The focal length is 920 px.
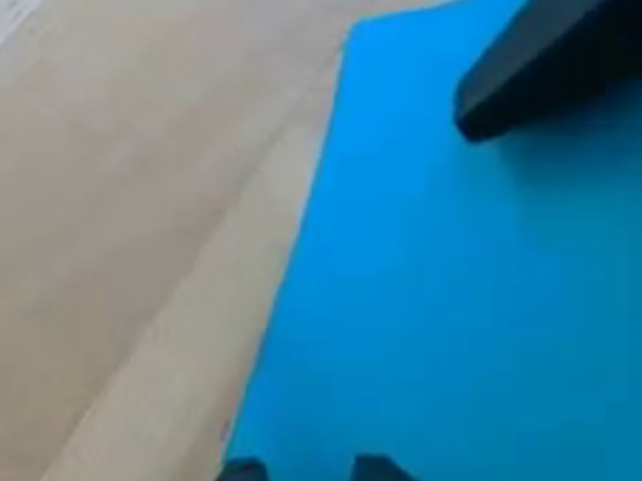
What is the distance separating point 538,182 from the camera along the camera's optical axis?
4.69 inches

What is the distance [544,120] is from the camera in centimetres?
12.3

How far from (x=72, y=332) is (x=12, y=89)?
0.042 metres

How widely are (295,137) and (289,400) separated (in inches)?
1.87

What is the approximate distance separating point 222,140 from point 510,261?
0.157 ft

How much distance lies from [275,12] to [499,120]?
4.9 cm

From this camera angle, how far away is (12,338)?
11.6cm

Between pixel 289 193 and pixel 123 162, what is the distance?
0.97 inches

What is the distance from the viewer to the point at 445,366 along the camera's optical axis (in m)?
0.108

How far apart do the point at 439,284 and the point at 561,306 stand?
14 millimetres

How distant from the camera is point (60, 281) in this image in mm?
121

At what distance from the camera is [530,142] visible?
4.80 inches

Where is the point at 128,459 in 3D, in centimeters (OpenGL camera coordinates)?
(-2.4, -2.7, -11.0)

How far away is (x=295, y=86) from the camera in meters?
0.146

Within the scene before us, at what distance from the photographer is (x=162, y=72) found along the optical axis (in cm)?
14.3

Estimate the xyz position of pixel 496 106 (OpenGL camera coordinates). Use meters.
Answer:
(0.021, 0.016, -0.118)

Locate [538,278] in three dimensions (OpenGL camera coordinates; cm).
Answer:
(2.5, -0.5, -11.2)

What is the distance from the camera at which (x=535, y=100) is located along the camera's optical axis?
11.8cm
